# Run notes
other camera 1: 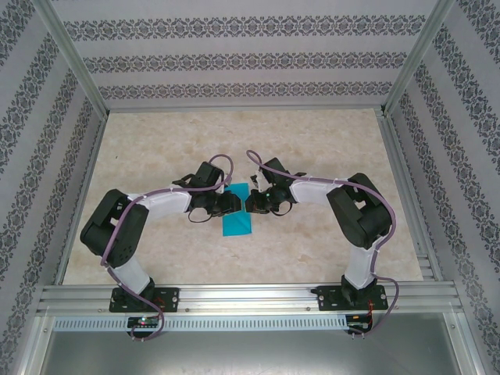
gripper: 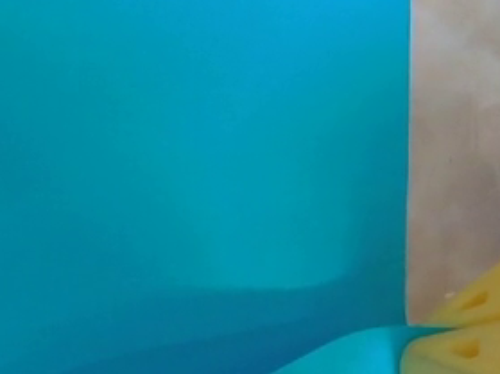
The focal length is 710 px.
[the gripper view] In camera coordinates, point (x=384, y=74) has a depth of 12.4 cm.
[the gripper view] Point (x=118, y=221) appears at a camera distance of 10.4 cm.
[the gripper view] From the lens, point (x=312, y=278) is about 12.2 cm away.
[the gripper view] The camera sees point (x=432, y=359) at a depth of 10.4 cm.
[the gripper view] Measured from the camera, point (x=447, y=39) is 13.0 cm away.
